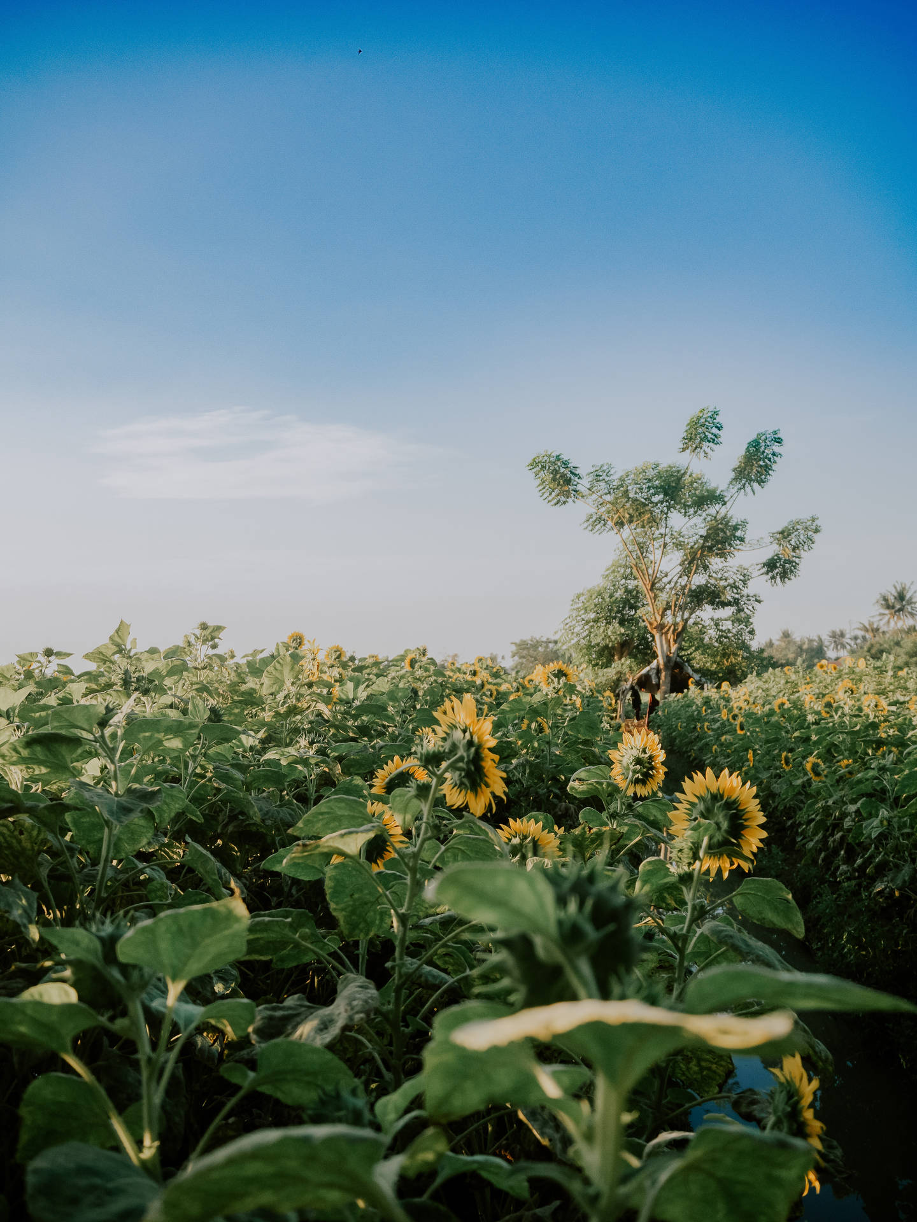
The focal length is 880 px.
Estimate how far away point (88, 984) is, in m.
0.792
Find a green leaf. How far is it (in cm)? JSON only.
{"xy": [292, 1072], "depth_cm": 81.0}
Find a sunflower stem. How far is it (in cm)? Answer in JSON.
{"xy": [688, 924], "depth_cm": 126.2}
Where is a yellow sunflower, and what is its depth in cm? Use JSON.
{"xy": [797, 1110], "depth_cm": 109.0}
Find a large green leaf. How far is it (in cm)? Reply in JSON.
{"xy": [621, 1033], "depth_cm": 57.2}
